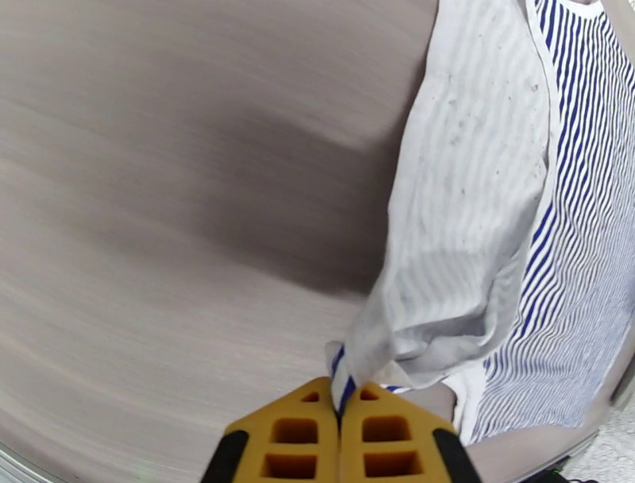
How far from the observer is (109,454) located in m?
0.12

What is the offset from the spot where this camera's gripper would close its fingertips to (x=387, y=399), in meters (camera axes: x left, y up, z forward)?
(-0.013, 0.008, -0.016)

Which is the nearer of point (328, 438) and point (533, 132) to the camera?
point (328, 438)

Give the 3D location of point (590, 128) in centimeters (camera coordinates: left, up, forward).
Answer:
(-21.9, 9.1, 19.4)

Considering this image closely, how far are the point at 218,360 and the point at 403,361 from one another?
0.09 metres

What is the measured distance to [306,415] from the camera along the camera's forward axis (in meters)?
0.07

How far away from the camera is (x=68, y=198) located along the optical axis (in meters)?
0.10

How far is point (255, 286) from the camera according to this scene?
134mm

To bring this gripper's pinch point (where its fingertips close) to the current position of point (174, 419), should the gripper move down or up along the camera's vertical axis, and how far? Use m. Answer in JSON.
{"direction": "down", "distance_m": 0.042}

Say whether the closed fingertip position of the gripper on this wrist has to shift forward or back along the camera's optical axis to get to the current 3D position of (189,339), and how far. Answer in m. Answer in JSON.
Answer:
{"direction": "forward", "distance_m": 0.038}

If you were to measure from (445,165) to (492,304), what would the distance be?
88 mm

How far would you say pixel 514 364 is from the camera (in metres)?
0.21

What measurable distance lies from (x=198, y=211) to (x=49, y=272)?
3.03 inches

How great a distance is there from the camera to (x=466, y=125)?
0.15m

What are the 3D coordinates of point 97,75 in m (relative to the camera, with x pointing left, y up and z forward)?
(0.092, 0.065, 0.095)

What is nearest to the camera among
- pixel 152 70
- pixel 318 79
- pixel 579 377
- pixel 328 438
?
pixel 328 438

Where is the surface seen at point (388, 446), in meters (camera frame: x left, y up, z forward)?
(-0.012, -0.042, 0.056)

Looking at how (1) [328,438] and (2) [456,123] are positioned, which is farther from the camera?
(2) [456,123]

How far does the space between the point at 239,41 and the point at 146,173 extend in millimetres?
63

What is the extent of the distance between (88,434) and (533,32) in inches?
14.70

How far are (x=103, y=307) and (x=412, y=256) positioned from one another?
5.59 inches

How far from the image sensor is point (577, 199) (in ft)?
0.66

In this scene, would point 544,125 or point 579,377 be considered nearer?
point 544,125

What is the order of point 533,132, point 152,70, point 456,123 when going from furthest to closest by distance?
point 533,132, point 456,123, point 152,70

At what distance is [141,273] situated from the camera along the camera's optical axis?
117mm

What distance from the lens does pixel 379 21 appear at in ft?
0.42

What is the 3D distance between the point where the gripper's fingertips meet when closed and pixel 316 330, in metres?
0.06
